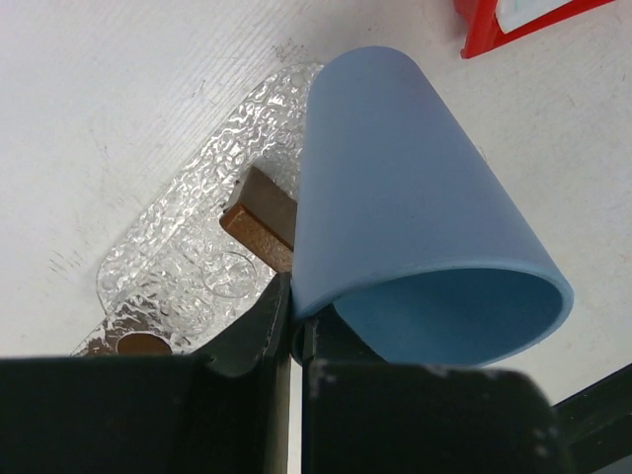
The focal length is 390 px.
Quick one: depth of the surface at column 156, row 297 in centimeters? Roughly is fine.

34 centimetres

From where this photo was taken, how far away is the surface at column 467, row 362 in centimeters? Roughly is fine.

15 centimetres

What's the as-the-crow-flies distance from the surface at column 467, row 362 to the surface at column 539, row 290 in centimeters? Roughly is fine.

4 centimetres

